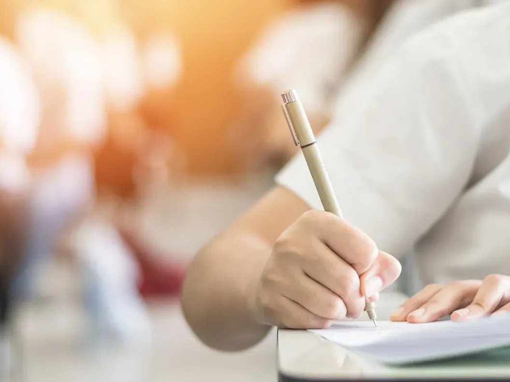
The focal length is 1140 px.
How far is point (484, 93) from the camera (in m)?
0.778
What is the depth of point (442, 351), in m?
0.511
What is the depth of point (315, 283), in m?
0.608
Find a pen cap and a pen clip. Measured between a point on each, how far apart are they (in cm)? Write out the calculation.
Pen cap: at (298, 118), depth ≈ 63.4 cm
Pen clip: at (290, 126), depth ≈ 63.8 cm
Offset across the image ≈ 0.6 cm
Depth offset = 63.8 - 63.4 = 0.4 cm
Distance = √(offset across the image² + depth offset²) = √(0.6² + 0.4²) = 0.7 cm
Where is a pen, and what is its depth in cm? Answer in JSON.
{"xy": [314, 163], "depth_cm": 64.3}
